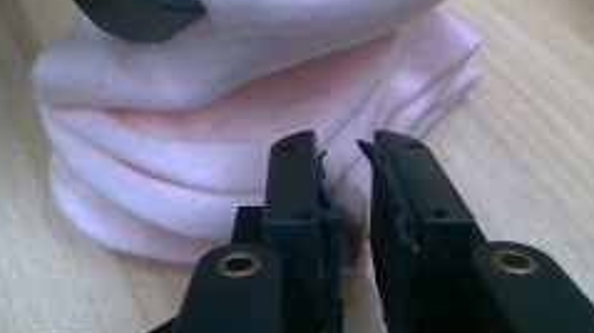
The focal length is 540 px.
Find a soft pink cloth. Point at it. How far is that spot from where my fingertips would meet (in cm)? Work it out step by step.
Where the fingertips would meet: at (342, 170), depth ≈ 11.2 cm
Soft pink cloth: at (324, 48), depth ≈ 9.8 cm
Ahead = object depth - fingertip depth = 9.8 - 11.2 = -1.4 cm
Right of the fingertips ≈ -0.4 cm
Down from the fingertips ≈ -2.3 cm
Total distance = √(ahead² + right² + down²) = √((-1.4)² + (-0.4)² + (-2.3)²) = 2.7 cm
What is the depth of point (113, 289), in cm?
11.3
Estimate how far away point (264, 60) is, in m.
0.10
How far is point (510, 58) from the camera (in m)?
0.15
